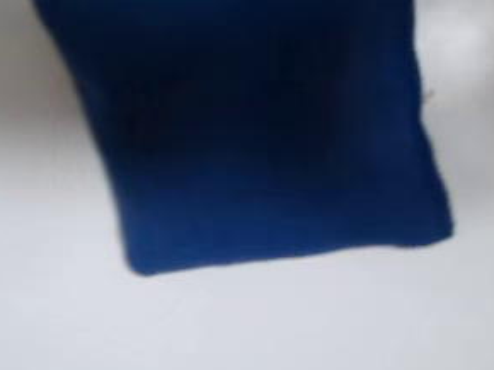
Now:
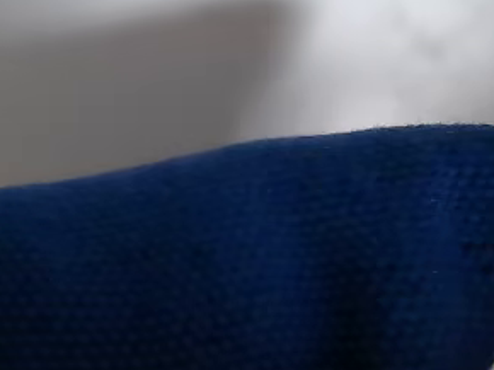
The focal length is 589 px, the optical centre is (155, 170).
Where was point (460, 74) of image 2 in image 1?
out of view
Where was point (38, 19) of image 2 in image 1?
out of view
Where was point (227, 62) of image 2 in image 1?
out of view
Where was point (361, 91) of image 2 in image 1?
out of view
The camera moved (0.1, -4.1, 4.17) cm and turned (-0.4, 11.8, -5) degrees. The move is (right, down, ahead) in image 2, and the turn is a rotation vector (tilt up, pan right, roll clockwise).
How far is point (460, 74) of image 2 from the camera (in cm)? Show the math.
Same point in image 1: out of view, so can't triangulate
Depth by eye: about 13.9 cm
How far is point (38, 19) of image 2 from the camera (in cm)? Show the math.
Same point in image 1: out of view, so can't triangulate
Depth by eye: about 14.0 cm
